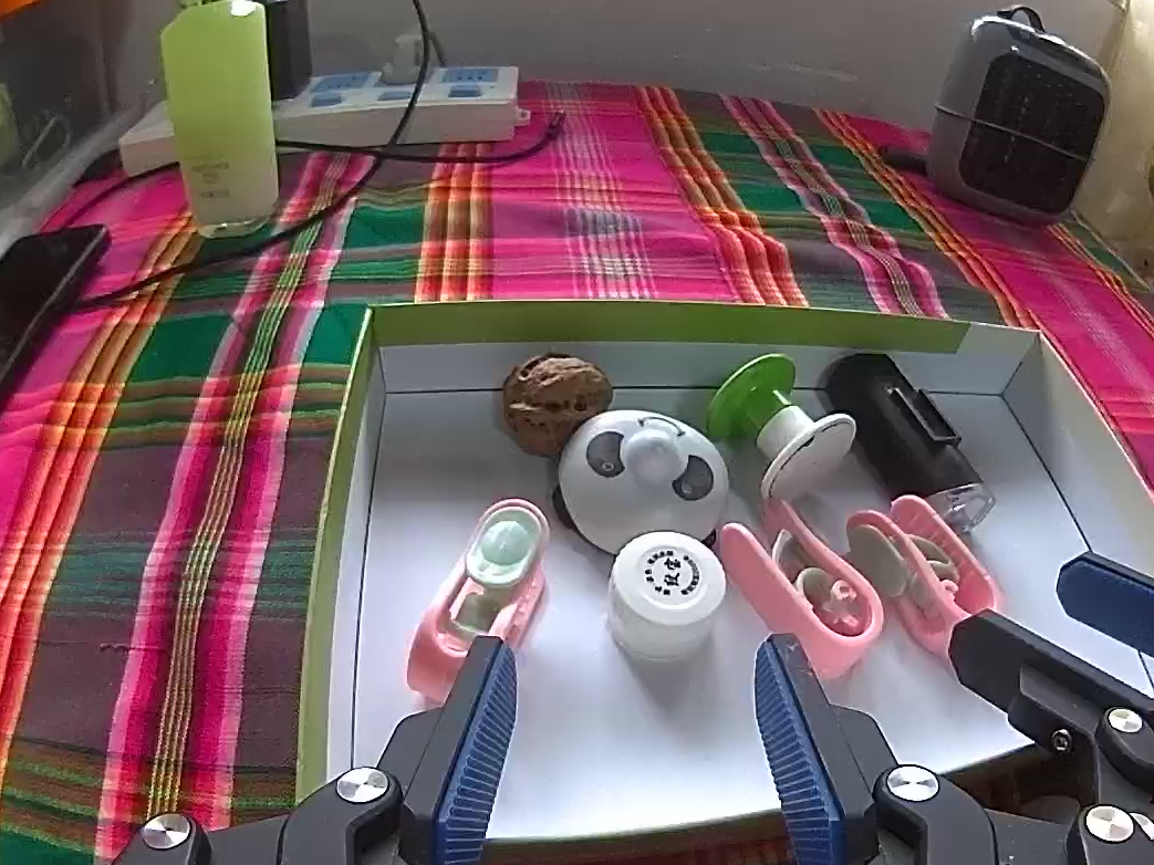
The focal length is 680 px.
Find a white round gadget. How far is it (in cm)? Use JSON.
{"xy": [667, 584], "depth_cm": 15.4}
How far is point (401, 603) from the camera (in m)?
0.162
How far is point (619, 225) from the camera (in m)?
0.282
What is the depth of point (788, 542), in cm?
17.3
